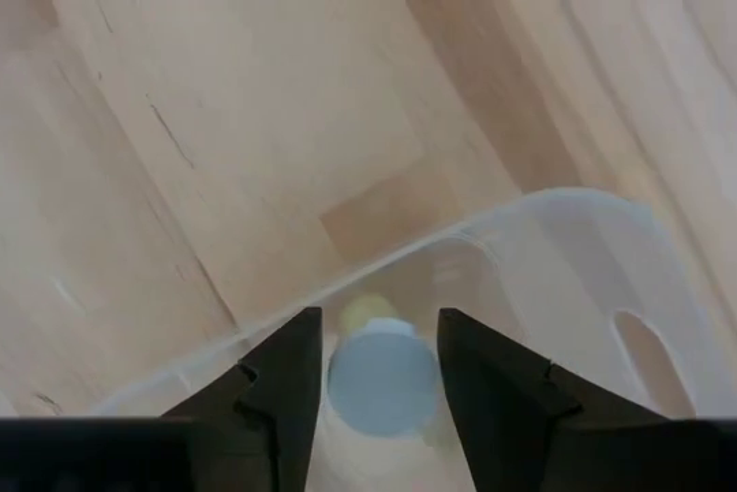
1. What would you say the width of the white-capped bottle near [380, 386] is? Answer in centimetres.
About 2.4 centimetres.
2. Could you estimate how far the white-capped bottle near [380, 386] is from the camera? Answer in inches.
About 3.8 inches.
